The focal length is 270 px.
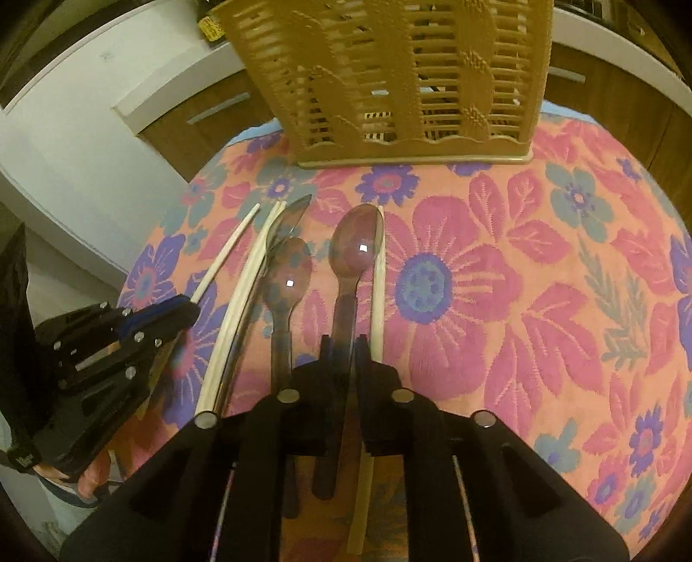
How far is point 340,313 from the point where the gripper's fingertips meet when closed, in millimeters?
22

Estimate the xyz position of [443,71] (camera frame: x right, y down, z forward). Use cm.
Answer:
(5.3, -11.3, 10.2)

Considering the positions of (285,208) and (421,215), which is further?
(285,208)

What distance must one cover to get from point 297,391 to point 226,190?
0.668 ft

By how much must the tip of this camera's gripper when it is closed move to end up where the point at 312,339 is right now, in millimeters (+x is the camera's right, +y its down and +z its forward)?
(-18, -6, 10)

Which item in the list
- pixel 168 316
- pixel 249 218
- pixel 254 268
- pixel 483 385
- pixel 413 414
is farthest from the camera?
pixel 249 218

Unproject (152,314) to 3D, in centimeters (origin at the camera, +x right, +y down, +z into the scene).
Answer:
(-11.8, 2.0, 13.1)

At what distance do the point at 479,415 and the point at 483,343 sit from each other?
0.177 ft

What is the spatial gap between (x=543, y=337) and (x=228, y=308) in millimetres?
181

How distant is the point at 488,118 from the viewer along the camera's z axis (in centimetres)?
12.4

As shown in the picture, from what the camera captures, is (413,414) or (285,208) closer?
(413,414)

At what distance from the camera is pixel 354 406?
11.8 centimetres

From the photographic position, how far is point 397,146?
0.161 meters

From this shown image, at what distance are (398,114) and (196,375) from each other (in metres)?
0.211

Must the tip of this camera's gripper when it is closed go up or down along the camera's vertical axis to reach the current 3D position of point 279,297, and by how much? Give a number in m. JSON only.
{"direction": "up", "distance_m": 0.027}

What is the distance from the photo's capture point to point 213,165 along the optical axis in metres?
0.247

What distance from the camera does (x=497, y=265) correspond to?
12.6cm

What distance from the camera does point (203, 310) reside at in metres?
0.169

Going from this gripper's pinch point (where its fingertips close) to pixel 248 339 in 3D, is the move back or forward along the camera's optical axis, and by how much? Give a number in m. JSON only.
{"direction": "forward", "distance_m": 0.020}

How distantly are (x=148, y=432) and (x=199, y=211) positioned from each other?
20.2cm

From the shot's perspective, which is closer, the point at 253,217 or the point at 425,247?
the point at 425,247

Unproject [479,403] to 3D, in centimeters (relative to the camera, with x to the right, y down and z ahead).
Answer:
(6.2, 5.6, 10.3)

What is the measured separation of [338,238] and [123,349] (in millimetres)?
142

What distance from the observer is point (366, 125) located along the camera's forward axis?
5.89 inches

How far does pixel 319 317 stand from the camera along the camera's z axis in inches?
5.62

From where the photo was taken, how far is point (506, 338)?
110 mm

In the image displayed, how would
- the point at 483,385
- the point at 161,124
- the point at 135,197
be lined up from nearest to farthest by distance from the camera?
the point at 483,385 < the point at 161,124 < the point at 135,197
